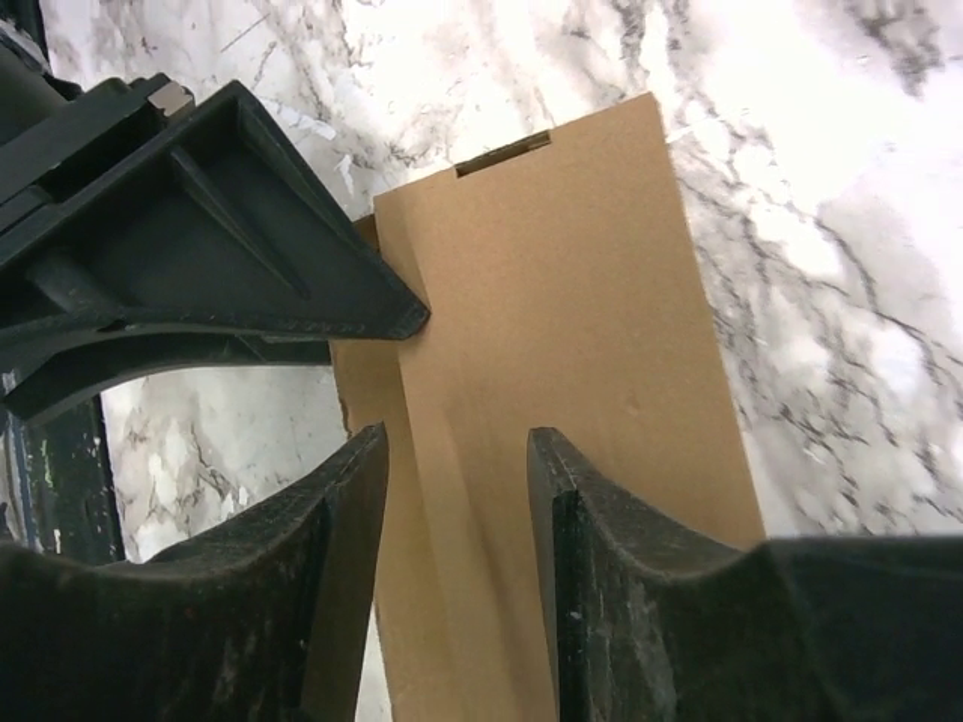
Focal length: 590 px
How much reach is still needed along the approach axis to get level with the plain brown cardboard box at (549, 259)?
4.3 centimeters from the fingertips.
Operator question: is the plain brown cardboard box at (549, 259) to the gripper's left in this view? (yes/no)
no
